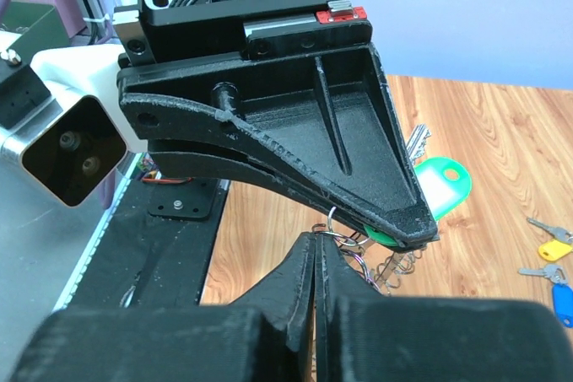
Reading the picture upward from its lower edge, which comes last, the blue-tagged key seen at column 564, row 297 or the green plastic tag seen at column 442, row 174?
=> The green plastic tag
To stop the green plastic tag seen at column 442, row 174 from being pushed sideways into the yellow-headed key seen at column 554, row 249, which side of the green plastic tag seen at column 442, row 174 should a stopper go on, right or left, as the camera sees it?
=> Right
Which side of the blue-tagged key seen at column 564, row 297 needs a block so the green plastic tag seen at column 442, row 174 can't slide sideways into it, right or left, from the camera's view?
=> Left
